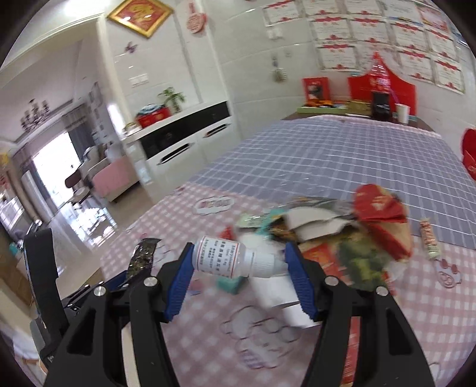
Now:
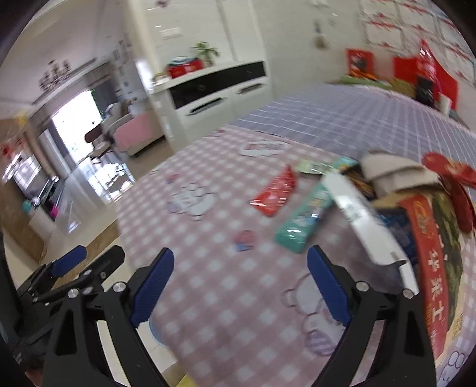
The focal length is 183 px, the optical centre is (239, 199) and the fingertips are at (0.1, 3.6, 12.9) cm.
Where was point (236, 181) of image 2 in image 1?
[190, 239]
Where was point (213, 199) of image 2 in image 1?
[173, 255]
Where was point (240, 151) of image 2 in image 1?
[195, 209]
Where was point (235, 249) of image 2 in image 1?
[188, 294]
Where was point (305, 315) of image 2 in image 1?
[238, 339]
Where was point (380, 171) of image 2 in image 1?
[296, 224]
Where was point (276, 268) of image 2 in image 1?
[217, 306]
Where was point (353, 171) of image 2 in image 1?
[281, 222]
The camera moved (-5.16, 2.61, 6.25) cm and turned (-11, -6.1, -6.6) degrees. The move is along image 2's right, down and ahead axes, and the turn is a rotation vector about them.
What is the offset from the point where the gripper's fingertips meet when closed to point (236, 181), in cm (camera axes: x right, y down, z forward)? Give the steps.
In image 1: (190, 239)
Lens distortion: too large to triangulate
Depth by eye ≈ 25.7 cm
Right of the camera = (x − centre x) × depth / focal length = (236 − 239) × 25.7 / 183 = -0.4 cm
Down from the camera = (y − centre y) × depth / focal length = (181 − 199) × 25.7 / 183 = -2.5 cm
From the fingertips = (right, down, depth) − fingertips = (-0.4, -2.5, 25.7) − (0.1, 3.6, 12.9) = (-0.5, -6.1, 12.8) cm
Is that point where the fingertips would close? no
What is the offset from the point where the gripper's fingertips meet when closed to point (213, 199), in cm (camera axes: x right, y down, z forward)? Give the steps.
In image 1: (173, 255)
Lens distortion: too large to triangulate
Depth by eye ≈ 24.1 cm
Right of the camera = (x − centre x) × depth / focal length = (213 − 239) × 24.1 / 183 = -3.4 cm
Down from the camera = (y − centre y) × depth / focal length = (199 − 199) × 24.1 / 183 = 0.0 cm
From the fingertips = (right, down, depth) − fingertips = (-3.4, 0.0, 24.1) − (0.1, 3.6, 12.9) = (-3.5, -3.6, 11.2) cm
Is that point where the fingertips would close? no
